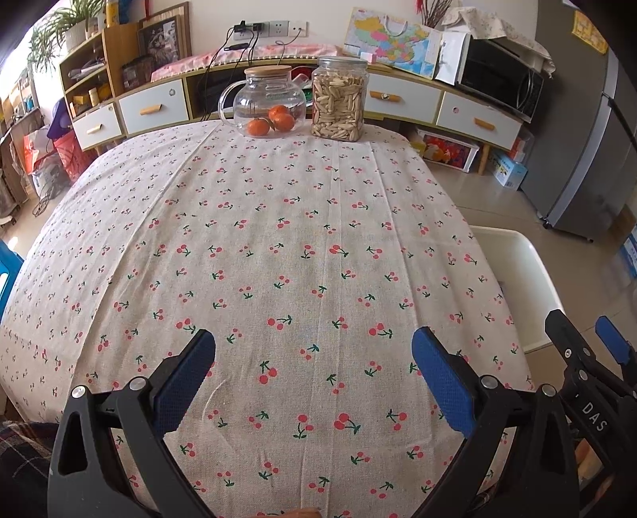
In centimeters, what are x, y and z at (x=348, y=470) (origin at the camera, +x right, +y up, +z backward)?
(2.3, -13.7, -11.8)

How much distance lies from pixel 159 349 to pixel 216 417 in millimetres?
74

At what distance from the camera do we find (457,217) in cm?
28.9

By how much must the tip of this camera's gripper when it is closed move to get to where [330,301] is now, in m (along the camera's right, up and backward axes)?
(0.014, 0.004, -0.072)

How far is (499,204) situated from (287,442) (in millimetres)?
1217

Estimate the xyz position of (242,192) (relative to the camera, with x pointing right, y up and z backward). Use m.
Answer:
(-0.090, 0.089, -0.291)

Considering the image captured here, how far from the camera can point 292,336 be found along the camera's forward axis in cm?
18.1

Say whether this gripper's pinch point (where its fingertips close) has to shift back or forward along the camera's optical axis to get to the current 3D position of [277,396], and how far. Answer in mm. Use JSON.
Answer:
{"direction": "forward", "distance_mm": 21}

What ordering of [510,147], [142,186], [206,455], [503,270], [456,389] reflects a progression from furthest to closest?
[510,147], [503,270], [142,186], [206,455], [456,389]

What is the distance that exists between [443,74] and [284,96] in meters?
0.860

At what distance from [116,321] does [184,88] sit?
983 millimetres

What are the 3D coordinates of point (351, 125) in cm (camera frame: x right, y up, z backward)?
(6.5, 23.6, -36.8)

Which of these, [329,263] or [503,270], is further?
[503,270]

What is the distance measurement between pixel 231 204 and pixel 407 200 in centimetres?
22.1

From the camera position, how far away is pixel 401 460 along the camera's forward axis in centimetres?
12.1

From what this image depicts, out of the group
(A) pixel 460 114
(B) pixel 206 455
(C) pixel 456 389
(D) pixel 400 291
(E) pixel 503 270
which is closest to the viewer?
(C) pixel 456 389

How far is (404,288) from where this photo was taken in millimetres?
211

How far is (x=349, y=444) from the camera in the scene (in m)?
0.130

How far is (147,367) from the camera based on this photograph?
0.152 metres

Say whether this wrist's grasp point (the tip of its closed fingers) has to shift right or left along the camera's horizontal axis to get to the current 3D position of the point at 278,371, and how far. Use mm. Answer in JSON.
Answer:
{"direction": "left", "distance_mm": 25}

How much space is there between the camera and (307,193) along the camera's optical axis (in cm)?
29.3

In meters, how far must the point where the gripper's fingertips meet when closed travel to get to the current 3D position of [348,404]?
0.070

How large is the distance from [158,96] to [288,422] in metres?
1.175

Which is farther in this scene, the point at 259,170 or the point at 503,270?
the point at 503,270

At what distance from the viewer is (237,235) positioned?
245 millimetres

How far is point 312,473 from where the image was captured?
117 millimetres

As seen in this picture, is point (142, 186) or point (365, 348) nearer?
point (365, 348)
